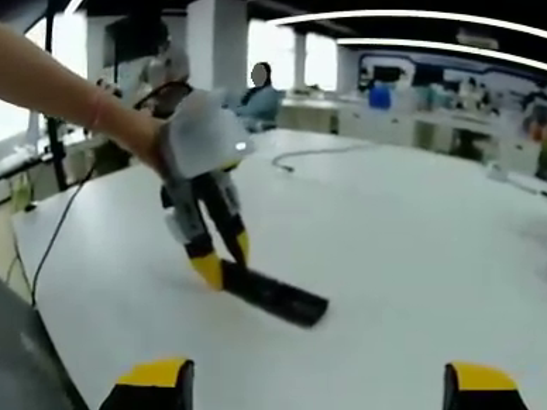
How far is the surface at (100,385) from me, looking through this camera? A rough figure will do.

20 cm

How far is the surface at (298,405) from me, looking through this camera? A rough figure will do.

19 cm

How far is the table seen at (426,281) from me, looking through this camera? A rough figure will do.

32 cm

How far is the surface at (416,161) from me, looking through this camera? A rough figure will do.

85 cm

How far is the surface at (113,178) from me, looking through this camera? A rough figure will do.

75 cm

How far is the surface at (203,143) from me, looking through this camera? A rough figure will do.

25 cm

